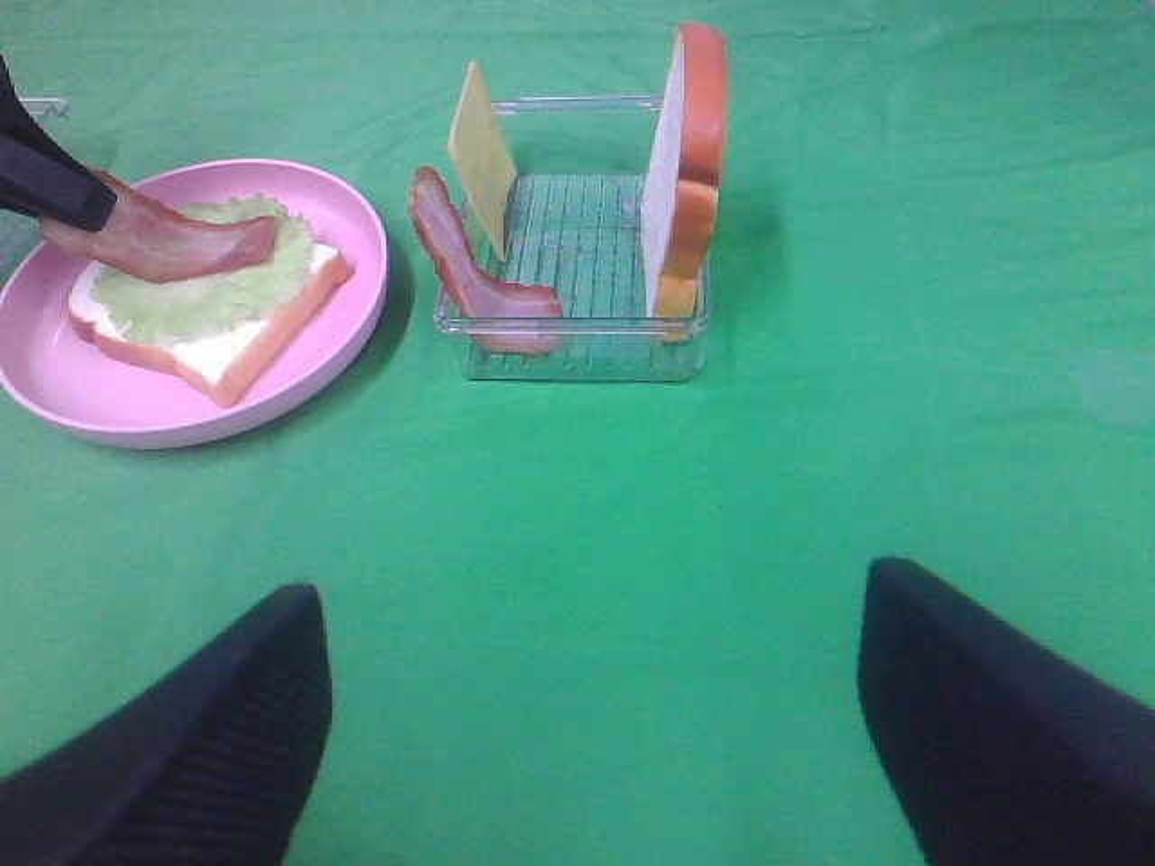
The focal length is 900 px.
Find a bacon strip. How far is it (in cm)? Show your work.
Location: (147, 239)
Endpoints: (146, 277), (165, 206)
Span in the image = √((165 − 146)² + (277 − 206)²) = 73 px
True span ≈ 4.0 cm
Depth = focal length × true span ÷ span in the image = 900 × 4.0 ÷ 73 = 49.3 cm
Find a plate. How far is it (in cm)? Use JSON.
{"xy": [105, 401], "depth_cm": 46.4}
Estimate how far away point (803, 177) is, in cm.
55.6
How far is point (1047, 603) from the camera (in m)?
0.37
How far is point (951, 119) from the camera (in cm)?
58.4
